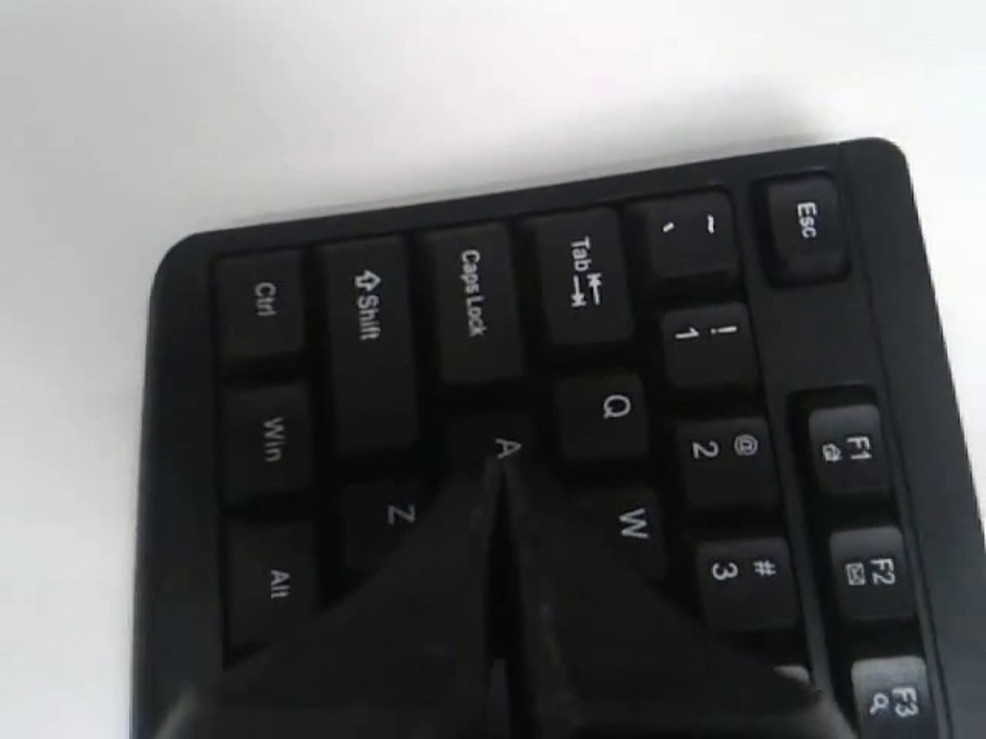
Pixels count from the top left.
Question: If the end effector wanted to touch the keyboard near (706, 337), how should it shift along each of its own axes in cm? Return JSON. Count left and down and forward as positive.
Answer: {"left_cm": -3.4, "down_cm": -3.0, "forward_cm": 1.7}

